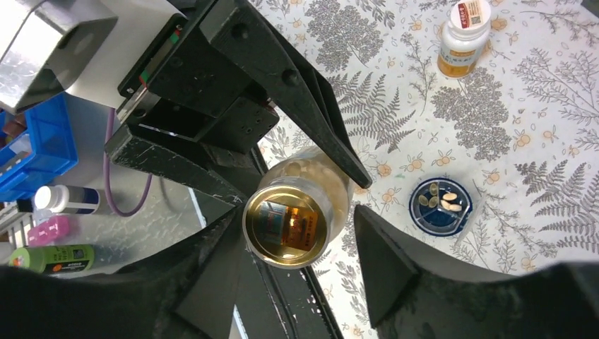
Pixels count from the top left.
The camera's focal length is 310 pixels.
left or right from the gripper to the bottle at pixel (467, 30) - right
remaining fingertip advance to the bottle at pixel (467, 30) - 24.1 cm
